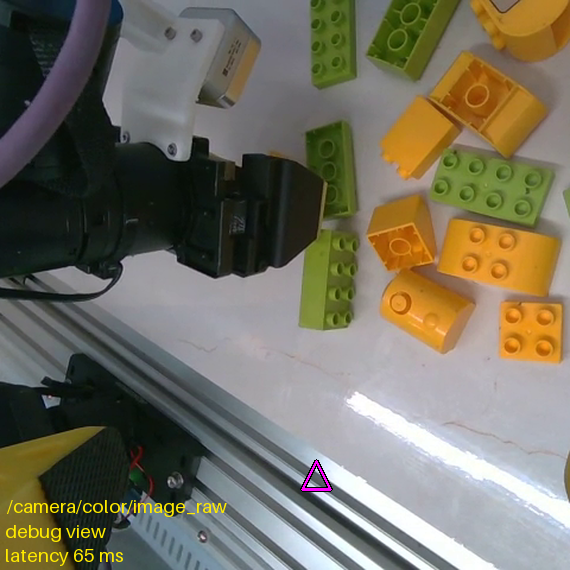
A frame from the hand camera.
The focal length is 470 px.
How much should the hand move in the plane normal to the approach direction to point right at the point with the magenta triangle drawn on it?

Left 0.7 inches, down 7.8 inches.

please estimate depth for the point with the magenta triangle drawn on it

13.1 inches.

